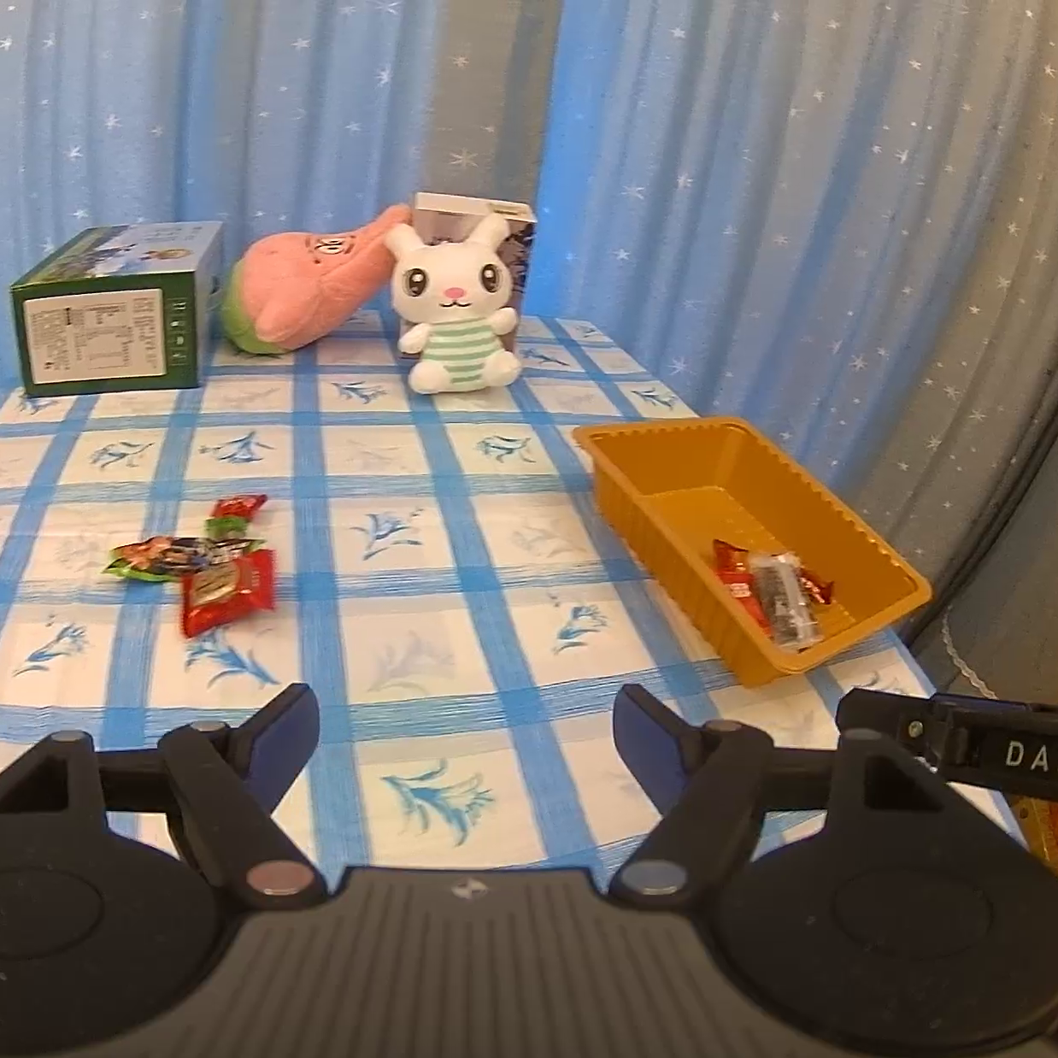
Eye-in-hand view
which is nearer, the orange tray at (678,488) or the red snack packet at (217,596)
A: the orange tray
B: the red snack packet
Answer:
B
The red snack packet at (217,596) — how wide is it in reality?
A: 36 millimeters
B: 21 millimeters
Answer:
A
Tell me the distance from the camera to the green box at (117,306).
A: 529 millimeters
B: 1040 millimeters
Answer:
A
